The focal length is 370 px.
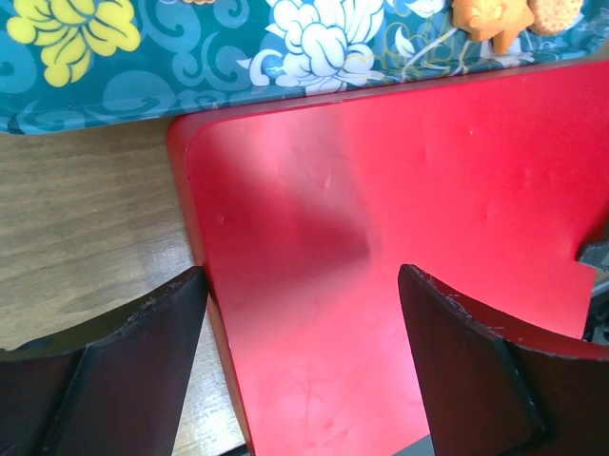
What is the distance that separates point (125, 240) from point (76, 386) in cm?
12.5

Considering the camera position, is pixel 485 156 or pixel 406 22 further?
pixel 406 22

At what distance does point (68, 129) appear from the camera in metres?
0.143

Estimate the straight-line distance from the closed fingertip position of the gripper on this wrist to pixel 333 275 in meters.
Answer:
0.015

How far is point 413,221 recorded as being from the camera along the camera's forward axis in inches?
6.60

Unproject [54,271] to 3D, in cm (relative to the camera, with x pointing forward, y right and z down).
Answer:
(17.1, -11.7, 1.9)

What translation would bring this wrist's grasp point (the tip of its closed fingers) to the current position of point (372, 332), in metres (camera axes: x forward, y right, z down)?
(0.026, 0.032, 0.031)

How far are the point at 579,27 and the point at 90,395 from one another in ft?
1.148

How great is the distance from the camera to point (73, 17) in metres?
0.144

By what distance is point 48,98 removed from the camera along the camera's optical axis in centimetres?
14.8

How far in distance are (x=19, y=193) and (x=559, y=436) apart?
0.196 m

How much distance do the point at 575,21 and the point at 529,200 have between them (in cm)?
15.9

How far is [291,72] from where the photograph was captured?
18.6 cm

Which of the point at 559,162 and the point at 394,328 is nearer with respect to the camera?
the point at 394,328

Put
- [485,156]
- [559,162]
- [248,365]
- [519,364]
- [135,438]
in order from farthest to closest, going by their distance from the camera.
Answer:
[559,162], [485,156], [248,365], [135,438], [519,364]

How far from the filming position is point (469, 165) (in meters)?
0.173

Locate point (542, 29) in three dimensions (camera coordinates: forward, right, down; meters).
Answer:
(0.236, 0.150, -0.129)

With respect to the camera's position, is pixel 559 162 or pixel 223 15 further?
pixel 559 162

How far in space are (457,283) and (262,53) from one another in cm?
14.9

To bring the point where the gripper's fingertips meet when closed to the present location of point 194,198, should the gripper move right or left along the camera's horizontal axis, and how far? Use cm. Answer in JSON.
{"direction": "left", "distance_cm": 3.5}

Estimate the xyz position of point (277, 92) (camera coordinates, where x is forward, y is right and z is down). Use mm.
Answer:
(176, -14, -66)

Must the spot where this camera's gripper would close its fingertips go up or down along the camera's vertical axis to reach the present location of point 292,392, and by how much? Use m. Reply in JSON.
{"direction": "down", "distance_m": 0.055}

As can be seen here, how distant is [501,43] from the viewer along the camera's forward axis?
22.6cm

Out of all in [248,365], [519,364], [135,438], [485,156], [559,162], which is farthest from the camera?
[559,162]

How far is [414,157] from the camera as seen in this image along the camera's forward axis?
15.8cm

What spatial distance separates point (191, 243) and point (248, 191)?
0.204ft

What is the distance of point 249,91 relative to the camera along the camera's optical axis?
0.572ft
